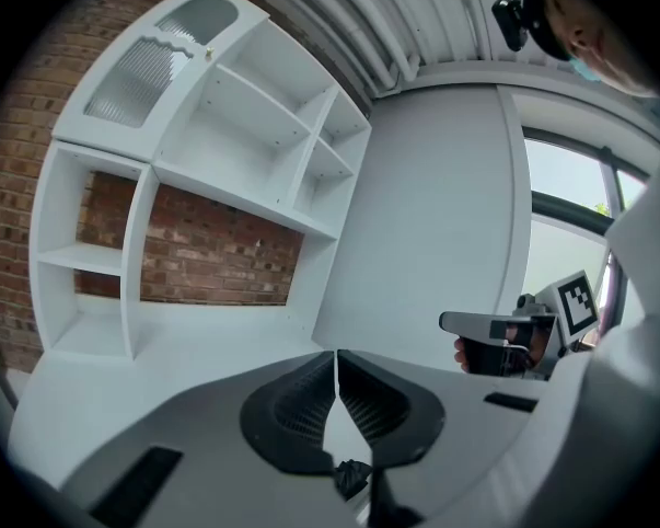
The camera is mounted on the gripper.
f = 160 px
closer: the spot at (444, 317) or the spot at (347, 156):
the spot at (444, 317)
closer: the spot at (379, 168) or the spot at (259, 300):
the spot at (259, 300)
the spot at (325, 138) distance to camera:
32.0in
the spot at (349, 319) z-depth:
39.3in
